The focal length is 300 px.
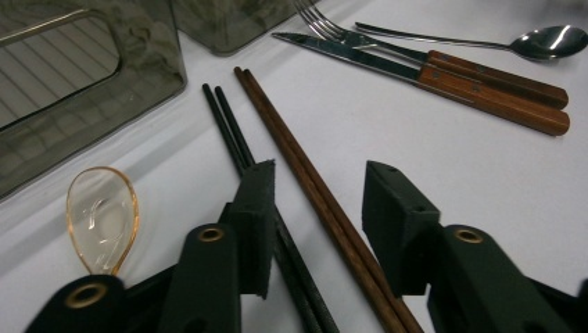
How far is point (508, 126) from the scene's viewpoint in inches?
7.85

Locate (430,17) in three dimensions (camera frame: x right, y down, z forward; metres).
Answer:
(0.122, -0.133, 0.266)

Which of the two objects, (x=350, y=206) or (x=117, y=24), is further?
(x=350, y=206)

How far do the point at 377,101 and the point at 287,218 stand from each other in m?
0.104

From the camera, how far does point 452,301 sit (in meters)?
0.062

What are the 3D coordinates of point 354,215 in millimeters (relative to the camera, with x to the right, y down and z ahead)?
(30, 25, 151)

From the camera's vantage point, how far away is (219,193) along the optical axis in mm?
150

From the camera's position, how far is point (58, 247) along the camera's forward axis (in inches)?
5.00

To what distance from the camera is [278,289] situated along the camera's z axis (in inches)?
5.04

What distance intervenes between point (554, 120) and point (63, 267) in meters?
0.280

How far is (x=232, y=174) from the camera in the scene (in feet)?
0.514

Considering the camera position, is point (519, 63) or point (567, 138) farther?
point (519, 63)

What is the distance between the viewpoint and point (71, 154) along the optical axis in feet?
0.486

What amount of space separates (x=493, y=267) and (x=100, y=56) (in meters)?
0.163

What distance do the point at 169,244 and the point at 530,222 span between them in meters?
0.185

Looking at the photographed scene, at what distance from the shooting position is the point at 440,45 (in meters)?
0.243

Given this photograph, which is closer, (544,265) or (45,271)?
(45,271)

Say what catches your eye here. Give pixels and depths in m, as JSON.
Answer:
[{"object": "bench", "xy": [451, 188], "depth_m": 0.167}, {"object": "amber spoon", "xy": [103, 215], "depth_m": 0.137}]
